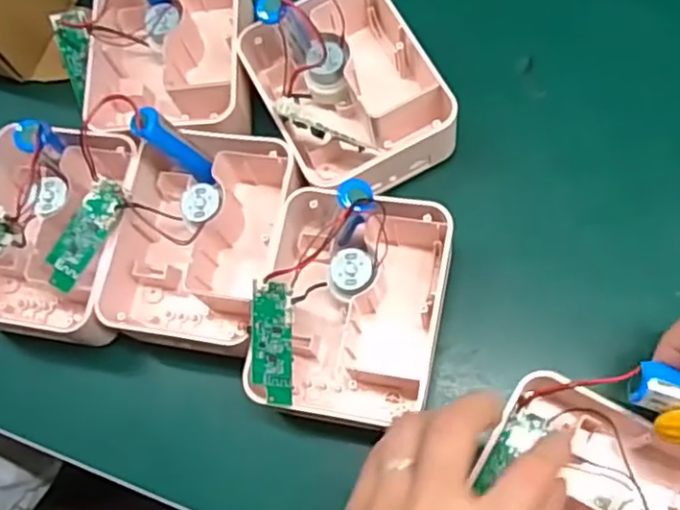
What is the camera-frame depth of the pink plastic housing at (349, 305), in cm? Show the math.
Edge pixels: (378, 195), (377, 429)
Physical size across the line of sight ≈ 13.3 cm
Size in pixels = √((378 − 377)² + (429 − 195)²) = 234 px
Focal length ≈ 660 px
Depth = focal length × physical size ÷ size in pixels = 660 × 13.3 ÷ 234 = 37.5 cm
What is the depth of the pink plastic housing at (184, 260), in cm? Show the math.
Edge pixels: (228, 135), (161, 344)
Physical size across the line of sight ≈ 13.2 cm
Size in pixels = √((228 − 161)² + (344 − 135)²) = 219 px
Depth = focal length × physical size ÷ size in pixels = 660 × 13.2 ÷ 219 = 39.8 cm
